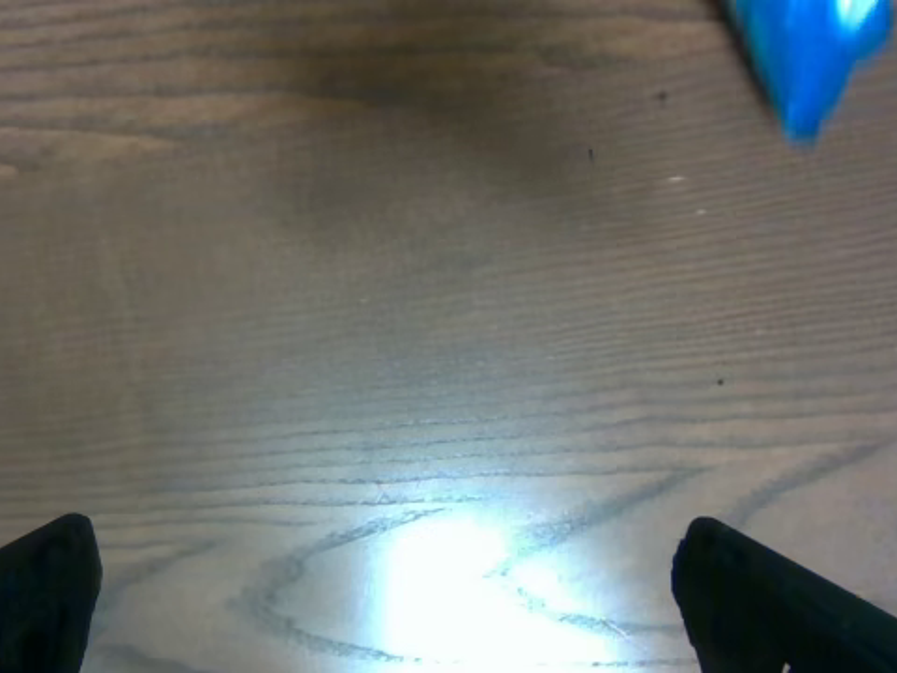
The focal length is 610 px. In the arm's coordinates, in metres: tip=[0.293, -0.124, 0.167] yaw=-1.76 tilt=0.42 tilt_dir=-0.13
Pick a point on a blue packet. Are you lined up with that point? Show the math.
Blue packet: pixel (811, 38)
Going straight down, the gripper lands at: (391, 399)
Offset right in the picture ≈ 0.167 m
Offset up in the picture ≈ 0.150 m
Picture right, in the arm's axes = (cos(yaw), sin(yaw)) = (cos(-1.76), sin(-1.76)) = (-0.188, -0.982)
Picture up, in the arm's axes = (-sin(yaw), cos(yaw)) = (0.982, -0.188)
Move = offset right * picture right + offset up * picture up = 0.167 * (-0.188, -0.982) + 0.150 * (0.982, -0.188) = (0.116, -0.192) m
Target = tip + move = (0.293, -0.124) + (0.116, -0.192) = (0.409, -0.316) m
Length of the move = sqrt(0.116^2 + (-0.192)^2) = 0.224 m
Lined up (within 0.02 m)? 0.224 >= 0.02, so no
